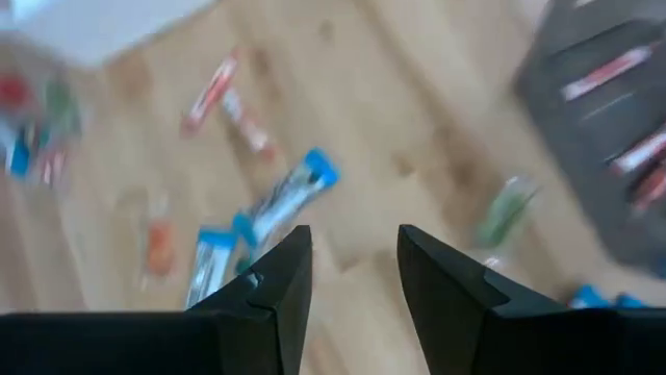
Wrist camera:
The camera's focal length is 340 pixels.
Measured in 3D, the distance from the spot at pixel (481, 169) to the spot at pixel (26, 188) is 42.3 centimeters.
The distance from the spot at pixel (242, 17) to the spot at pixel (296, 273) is 32.0 centimeters.
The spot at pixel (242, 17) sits 32.5 centimeters from the camera.
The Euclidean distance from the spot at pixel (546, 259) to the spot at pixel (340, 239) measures 15.4 centimeters.
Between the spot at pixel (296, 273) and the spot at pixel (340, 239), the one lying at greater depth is the spot at pixel (340, 239).
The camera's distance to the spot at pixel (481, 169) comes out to 26.6 centimeters.
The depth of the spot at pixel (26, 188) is 33.0 centimeters.
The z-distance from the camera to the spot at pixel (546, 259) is 24.7 centimeters.
